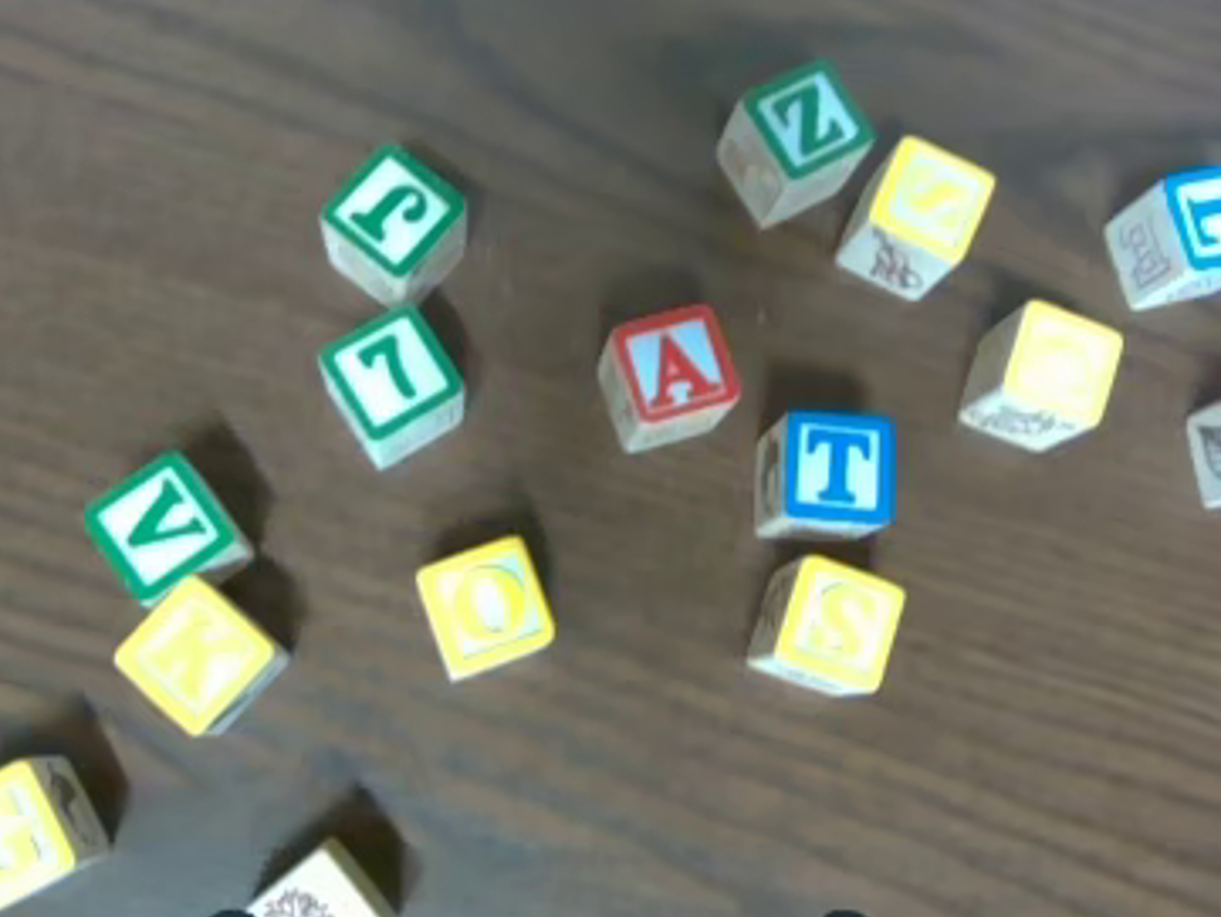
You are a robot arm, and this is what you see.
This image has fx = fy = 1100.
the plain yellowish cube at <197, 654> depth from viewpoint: 280 mm
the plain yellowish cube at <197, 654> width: 34 mm
